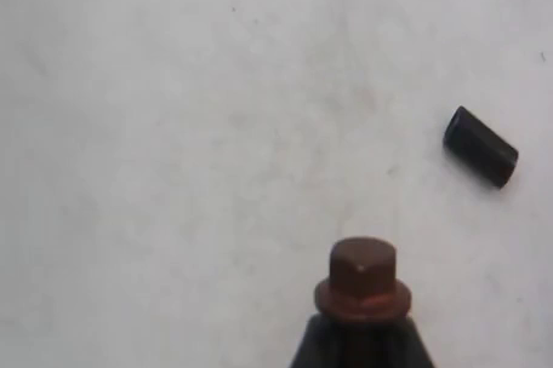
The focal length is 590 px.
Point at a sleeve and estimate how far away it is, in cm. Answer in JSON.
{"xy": [480, 147], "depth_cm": 25.8}
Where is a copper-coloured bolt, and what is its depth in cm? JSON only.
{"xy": [360, 276], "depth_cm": 10.1}
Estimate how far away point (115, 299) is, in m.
0.25
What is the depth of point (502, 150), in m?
0.26
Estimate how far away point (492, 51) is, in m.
0.28
